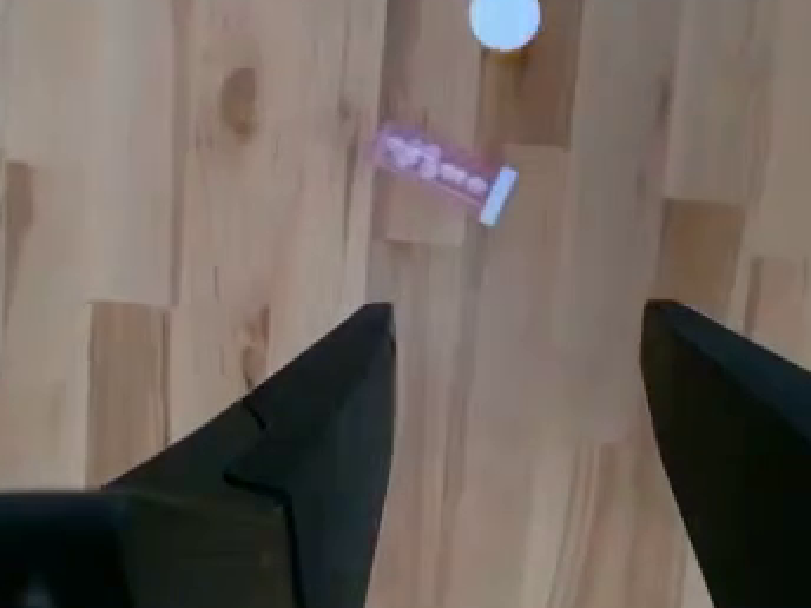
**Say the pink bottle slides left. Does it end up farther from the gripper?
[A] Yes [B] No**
A

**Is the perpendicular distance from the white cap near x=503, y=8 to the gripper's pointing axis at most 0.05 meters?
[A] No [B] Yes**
B

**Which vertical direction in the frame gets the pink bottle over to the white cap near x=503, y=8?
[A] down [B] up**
B

